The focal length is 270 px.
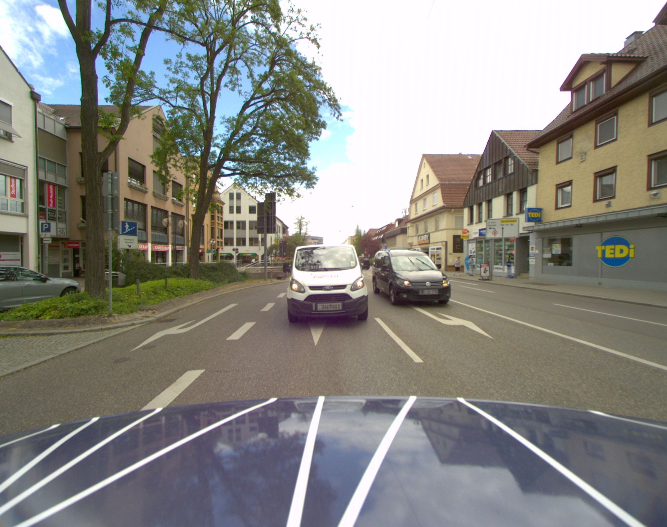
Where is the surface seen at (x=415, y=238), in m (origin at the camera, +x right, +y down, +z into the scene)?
(11.85, -3.68, 40.50)

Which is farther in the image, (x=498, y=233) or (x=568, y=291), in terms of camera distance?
(x=498, y=233)

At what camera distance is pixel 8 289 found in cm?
768

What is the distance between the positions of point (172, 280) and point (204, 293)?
247cm

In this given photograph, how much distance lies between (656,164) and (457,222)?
18856mm

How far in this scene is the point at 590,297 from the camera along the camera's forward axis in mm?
11133

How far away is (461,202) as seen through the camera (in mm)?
30560

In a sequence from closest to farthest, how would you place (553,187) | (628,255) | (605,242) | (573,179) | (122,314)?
(122,314)
(628,255)
(605,242)
(573,179)
(553,187)

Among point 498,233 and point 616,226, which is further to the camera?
point 498,233

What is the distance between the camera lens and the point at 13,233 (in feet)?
48.4

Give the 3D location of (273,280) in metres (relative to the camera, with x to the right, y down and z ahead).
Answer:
(-4.62, 1.29, 20.06)

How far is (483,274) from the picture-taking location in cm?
1846

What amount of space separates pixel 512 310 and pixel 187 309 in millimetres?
10324

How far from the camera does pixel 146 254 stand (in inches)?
906

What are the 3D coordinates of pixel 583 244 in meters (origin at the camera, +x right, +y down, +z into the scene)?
(13.14, -1.00, 14.94)

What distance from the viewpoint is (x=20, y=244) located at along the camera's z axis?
56.5ft

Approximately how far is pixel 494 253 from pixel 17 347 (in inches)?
1025

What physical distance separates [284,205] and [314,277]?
40.5 ft

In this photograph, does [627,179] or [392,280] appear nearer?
[392,280]

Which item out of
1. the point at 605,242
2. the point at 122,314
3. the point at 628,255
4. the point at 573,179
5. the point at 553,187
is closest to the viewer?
the point at 122,314

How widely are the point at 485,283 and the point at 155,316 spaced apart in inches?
709

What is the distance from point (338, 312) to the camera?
19.4ft

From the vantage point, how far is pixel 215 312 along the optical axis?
8771mm
